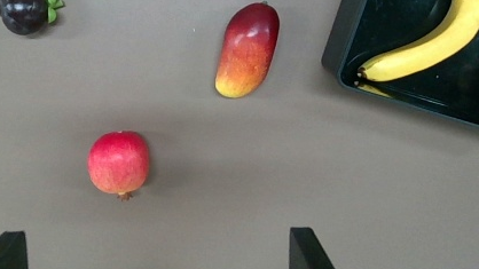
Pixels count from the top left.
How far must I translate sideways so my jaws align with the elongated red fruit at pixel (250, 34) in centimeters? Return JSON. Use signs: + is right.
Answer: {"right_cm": 8.1}
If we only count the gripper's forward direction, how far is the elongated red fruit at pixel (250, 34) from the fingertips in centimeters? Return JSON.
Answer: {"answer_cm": 36.4}
